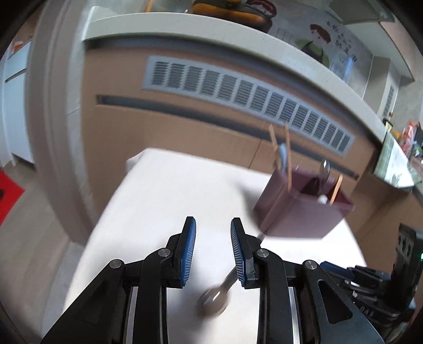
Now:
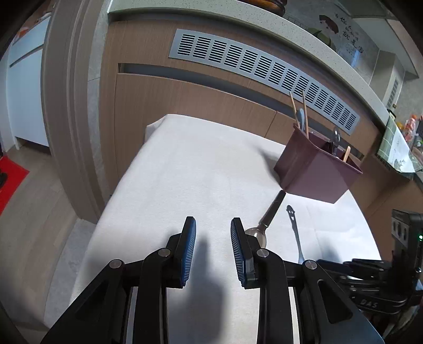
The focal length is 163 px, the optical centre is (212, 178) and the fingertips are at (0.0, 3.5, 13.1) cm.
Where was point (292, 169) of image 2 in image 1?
[273, 210]
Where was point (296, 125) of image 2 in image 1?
[276, 164]
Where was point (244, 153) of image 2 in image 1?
[221, 193]
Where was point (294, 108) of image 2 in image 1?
[274, 145]
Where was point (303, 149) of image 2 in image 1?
[283, 191]
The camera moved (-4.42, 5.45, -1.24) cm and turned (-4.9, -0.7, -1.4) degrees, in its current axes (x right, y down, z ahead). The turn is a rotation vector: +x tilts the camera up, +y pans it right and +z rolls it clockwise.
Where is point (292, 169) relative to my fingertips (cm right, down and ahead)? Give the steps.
In image 1: (273, 210)
Lens distortion: too large to triangulate
Depth by eye ≈ 26.1 cm
Right of the camera ≈ 14.0 cm
Down from the camera ≈ -1.6 cm
From the fingertips = (right, down, depth) - fingertips = (14.0, -1.6, 26.1) - (0.0, 3.5, 13.1) = (14.0, -5.1, 13.0) cm
Is that point where the fingertips would close? no
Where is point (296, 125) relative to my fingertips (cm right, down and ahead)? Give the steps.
In image 1: (276, 164)
Lens distortion: too large to triangulate
Depth by eye ≈ 26.2 cm
Right of the camera ≈ 15.7 cm
Down from the camera ≈ -10.0 cm
From the fingertips = (right, down, depth) - fingertips = (15.7, -10.0, 26.2) - (0.0, 3.5, 13.1) = (15.7, -13.5, 13.1) cm
Is that point where the fingertips would close? no
